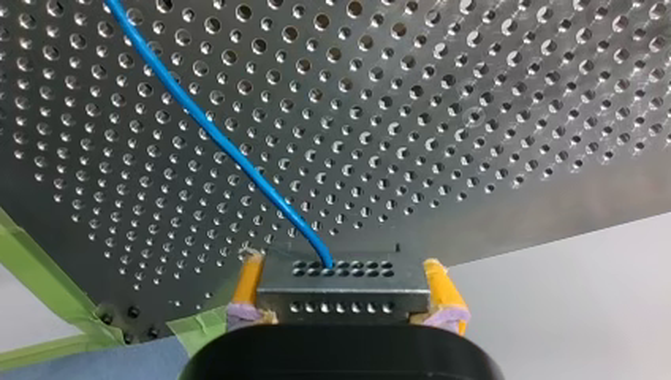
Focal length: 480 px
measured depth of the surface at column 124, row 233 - 37.5 centimeters
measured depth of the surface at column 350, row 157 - 33.0 centimeters
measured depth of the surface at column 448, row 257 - 38.5 centimeters
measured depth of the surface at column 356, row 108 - 31.1 centimeters
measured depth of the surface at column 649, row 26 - 27.5 centimeters
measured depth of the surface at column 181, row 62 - 29.2 centimeters
